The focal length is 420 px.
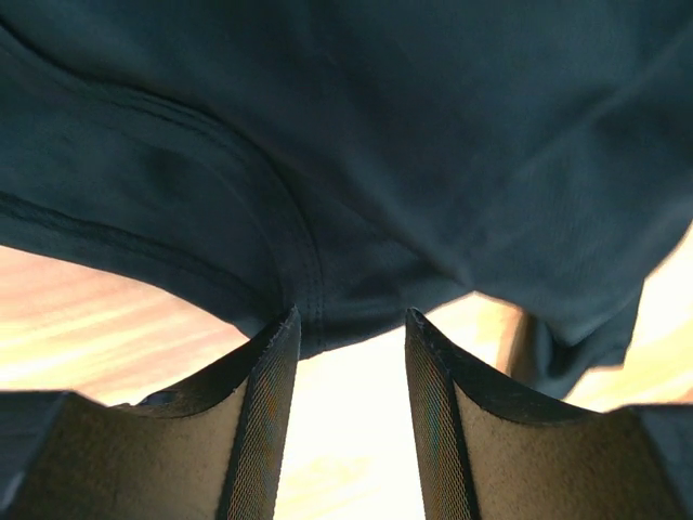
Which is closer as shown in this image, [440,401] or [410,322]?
[440,401]

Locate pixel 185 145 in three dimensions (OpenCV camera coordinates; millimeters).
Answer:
(-44, -31, 110)

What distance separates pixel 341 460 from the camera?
20.8cm

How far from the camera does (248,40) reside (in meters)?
0.10

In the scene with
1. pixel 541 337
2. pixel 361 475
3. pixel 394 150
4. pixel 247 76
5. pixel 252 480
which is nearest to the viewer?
pixel 252 480

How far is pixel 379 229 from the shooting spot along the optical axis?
0.465 ft

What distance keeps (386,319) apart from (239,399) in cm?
9.0

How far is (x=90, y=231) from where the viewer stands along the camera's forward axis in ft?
0.36

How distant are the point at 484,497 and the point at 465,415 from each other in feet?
0.04

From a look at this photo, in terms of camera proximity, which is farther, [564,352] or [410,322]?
[564,352]

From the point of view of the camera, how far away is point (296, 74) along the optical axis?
107 millimetres

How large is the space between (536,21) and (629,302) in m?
0.13

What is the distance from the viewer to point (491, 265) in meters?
0.16

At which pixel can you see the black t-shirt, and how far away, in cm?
(432,131), 12.8 cm

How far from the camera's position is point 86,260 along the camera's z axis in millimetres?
112

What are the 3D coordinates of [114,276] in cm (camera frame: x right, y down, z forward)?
(-6.9, 0.4, 12.1)

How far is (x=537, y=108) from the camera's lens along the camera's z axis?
0.14 metres
